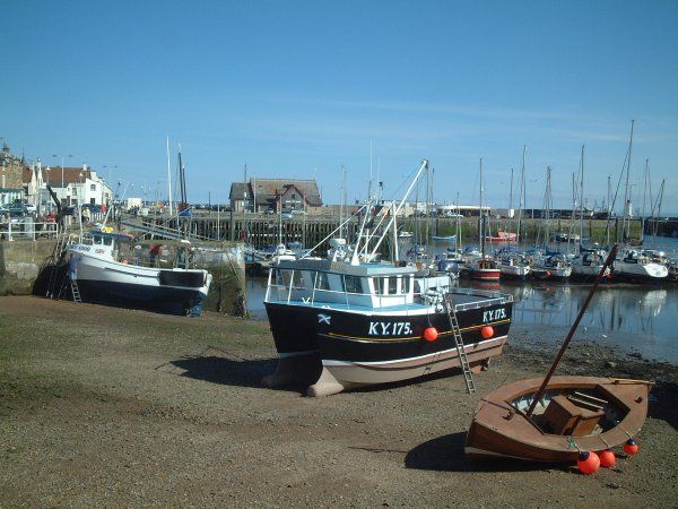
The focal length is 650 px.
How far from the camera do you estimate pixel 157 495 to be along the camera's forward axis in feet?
28.8

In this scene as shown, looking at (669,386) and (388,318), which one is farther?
(669,386)

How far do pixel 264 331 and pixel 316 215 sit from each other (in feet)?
181

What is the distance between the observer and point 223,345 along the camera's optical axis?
19.7 m

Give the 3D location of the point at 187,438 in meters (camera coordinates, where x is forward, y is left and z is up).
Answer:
(11.07, 2.57, -3.11)

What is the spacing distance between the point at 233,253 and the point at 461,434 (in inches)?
787

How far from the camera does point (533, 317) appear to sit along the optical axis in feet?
109

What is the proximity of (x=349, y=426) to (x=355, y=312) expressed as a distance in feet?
9.41

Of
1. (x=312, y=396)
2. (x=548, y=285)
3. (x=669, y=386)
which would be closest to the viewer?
(x=312, y=396)

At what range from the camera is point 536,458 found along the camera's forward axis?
10.1 meters

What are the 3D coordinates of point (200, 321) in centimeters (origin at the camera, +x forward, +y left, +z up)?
(2466, 522, -253)

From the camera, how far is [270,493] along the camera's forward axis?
9.08 metres

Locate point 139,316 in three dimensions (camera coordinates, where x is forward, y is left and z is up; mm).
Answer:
(24266, 7397, -2284)

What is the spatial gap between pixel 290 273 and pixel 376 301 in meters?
2.25

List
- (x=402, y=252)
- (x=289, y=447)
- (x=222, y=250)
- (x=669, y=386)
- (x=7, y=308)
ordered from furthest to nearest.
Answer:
(x=402, y=252)
(x=222, y=250)
(x=7, y=308)
(x=669, y=386)
(x=289, y=447)

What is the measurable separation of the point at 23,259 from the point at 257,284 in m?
18.4

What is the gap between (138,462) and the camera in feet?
32.3

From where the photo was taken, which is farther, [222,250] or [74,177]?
[74,177]

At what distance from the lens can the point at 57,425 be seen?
442 inches

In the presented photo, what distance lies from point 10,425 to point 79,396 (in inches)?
75.5

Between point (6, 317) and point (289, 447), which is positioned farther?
point (6, 317)

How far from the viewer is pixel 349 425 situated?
12328 millimetres

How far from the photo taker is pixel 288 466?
10078 mm
